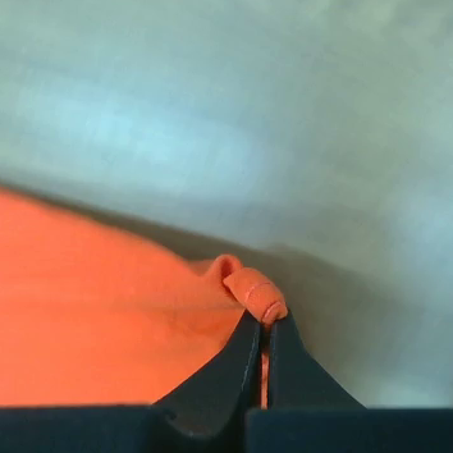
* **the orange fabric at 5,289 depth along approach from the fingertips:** 1.3 in
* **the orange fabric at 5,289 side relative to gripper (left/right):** left
